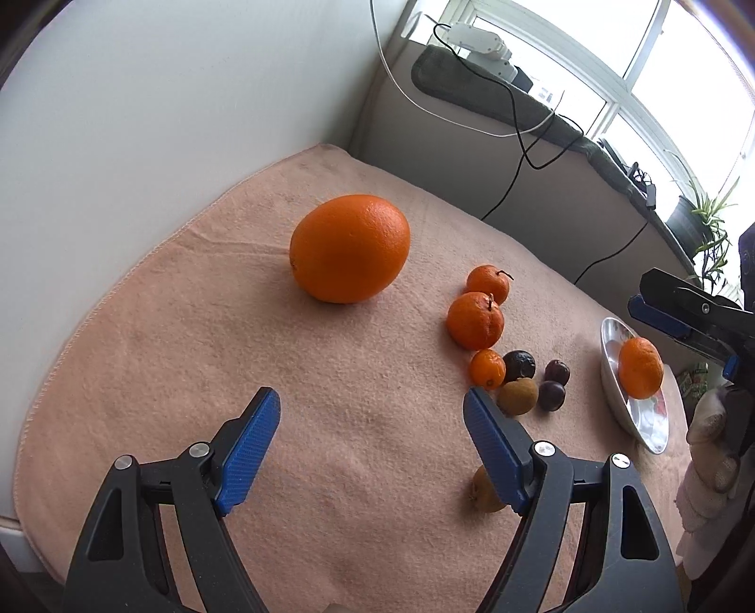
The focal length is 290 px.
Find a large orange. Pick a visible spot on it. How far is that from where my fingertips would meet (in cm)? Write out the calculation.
Where the fingertips would meet: at (371, 389), depth ≈ 13.1 cm
Large orange: at (350, 247), depth ≈ 15.0 cm
Ahead = object depth - fingertip depth = 15.0 - 13.1 = 1.9 cm
Right of the fingertips ≈ -1.1 cm
Down from the fingertips ≈ -6.9 cm
Total distance = sqrt(ahead^2 + right^2 + down^2) = sqrt(1.9^2 + (-1.1)^2 + (-6.9)^2) = 7.2 cm
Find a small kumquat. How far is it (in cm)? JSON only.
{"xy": [487, 368], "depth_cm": 17.0}
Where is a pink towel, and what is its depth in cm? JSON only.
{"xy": [330, 448], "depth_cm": 12.4}
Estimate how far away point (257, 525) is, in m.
0.09
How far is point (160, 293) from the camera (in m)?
0.14
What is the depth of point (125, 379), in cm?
10.1
